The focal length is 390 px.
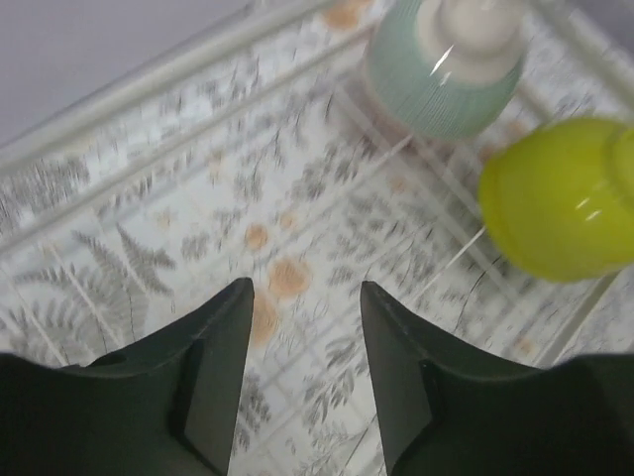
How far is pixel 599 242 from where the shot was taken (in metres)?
0.223

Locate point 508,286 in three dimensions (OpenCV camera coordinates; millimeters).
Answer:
(163, 36, 316)

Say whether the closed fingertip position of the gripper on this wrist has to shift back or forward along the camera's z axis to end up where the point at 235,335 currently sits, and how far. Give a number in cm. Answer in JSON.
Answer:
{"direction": "back", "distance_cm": 4.5}

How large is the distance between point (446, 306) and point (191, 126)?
24.2cm

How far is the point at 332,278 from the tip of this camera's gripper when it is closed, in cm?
14.0

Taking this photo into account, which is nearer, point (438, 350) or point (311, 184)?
point (438, 350)

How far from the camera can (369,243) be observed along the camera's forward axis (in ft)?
0.992

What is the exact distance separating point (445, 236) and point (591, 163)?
0.386 ft

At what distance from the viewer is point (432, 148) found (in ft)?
1.120

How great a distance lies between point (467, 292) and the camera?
0.307 metres

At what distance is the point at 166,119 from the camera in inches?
11.79

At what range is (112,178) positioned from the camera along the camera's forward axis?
0.277m

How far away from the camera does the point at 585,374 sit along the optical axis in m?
0.033

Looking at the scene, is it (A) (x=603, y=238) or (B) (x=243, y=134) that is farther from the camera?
(B) (x=243, y=134)

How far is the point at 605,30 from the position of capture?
44.1 centimetres

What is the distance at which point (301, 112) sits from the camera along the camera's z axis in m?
0.325

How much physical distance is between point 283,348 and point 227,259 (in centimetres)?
7.4

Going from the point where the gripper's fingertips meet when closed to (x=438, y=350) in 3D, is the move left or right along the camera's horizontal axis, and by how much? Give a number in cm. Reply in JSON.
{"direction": "right", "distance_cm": 2.8}

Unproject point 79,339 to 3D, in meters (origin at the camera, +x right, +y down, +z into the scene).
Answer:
(-0.145, 0.062, 0.243)

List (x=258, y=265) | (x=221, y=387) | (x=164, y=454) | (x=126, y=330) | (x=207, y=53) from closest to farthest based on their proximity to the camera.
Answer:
(x=164, y=454) → (x=221, y=387) → (x=126, y=330) → (x=258, y=265) → (x=207, y=53)

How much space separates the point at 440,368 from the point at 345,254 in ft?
0.752

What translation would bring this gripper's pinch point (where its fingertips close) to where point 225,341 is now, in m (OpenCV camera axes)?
(-0.019, 0.006, -0.056)

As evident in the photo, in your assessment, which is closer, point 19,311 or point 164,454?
point 164,454

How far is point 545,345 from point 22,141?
1.402 ft

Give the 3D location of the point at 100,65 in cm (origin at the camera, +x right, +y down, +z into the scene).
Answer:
(-15.9, -13.4, 29.3)

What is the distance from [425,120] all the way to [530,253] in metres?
0.112

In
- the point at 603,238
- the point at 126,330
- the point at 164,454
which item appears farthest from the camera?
the point at 126,330
